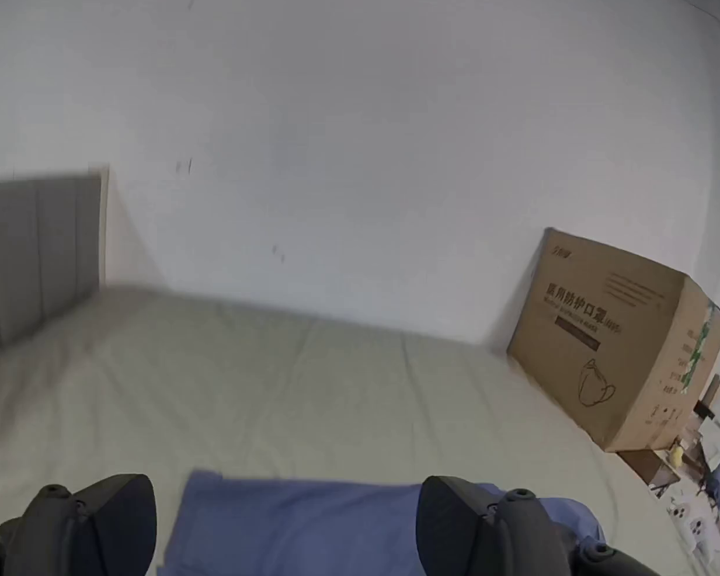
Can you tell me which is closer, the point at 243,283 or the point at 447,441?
the point at 447,441

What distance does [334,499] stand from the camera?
14.85 inches

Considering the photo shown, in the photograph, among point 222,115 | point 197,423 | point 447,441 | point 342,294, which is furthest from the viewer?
point 342,294

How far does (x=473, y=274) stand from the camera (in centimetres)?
114.6

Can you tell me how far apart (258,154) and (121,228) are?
511 mm

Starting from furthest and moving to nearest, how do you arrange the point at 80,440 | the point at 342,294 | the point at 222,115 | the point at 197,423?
the point at 342,294
the point at 222,115
the point at 197,423
the point at 80,440

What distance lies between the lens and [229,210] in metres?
0.944

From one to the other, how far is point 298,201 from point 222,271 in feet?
1.068

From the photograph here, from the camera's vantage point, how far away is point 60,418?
1.070ft

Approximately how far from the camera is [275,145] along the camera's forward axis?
917 mm

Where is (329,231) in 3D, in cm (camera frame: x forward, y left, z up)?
(101.8, 9.0, 17.6)

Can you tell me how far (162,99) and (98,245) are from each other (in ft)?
1.668

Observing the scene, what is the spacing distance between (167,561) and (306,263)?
890mm

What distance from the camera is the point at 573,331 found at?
37.40 inches

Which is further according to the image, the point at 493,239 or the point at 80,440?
the point at 493,239

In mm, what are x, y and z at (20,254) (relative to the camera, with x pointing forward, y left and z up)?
(453, 714, 106)

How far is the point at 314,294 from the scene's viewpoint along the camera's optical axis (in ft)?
3.487

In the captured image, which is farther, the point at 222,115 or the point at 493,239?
the point at 493,239

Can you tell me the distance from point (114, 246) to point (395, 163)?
94.5cm

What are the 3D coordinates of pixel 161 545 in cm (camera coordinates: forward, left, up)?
(23.3, 19.9, -27.4)

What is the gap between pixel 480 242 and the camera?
111.6 cm

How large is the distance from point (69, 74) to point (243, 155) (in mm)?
736

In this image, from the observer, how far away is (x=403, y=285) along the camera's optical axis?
1.109 meters
